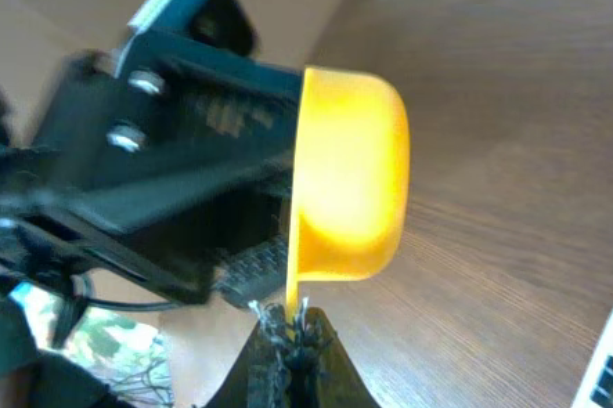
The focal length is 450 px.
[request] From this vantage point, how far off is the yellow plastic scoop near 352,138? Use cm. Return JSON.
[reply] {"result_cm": 10.6}
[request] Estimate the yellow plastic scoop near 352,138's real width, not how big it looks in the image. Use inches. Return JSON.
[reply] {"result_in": 1.1}
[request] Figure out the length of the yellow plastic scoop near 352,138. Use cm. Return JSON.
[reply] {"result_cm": 5.2}
